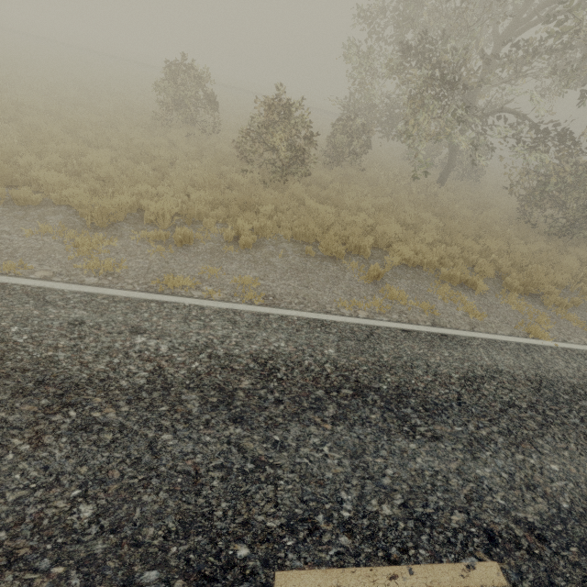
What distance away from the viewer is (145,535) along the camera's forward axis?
2.52m

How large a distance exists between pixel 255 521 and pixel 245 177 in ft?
32.0

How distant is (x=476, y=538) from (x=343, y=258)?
584 centimetres

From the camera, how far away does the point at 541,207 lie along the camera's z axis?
1392cm

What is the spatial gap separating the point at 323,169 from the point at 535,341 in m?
11.8

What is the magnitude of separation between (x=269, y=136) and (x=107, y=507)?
10.4 meters

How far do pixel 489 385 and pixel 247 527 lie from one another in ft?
14.4

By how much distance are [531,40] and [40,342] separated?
15.9m

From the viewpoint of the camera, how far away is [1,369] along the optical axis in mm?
3402

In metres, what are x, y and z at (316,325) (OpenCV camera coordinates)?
(0.42, 0.57, 5.30)

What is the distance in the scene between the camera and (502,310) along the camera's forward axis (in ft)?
24.8

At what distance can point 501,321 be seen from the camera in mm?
7113

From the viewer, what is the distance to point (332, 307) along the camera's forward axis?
20.0 feet

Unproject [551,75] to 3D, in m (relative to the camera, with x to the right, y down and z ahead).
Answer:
(9.26, -7.82, 10.53)

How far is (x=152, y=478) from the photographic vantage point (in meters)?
2.86

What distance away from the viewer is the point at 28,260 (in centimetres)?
529

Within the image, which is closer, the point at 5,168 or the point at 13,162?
the point at 5,168

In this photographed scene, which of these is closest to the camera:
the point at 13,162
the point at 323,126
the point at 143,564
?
the point at 143,564

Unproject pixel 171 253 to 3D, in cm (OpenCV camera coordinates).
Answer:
(-267, -87, 640)

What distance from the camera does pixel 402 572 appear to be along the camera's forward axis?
2686 mm

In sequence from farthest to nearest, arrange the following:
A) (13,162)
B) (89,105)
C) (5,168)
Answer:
(89,105) > (13,162) > (5,168)

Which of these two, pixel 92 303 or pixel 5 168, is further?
pixel 5 168

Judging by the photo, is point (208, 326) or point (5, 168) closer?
point (208, 326)
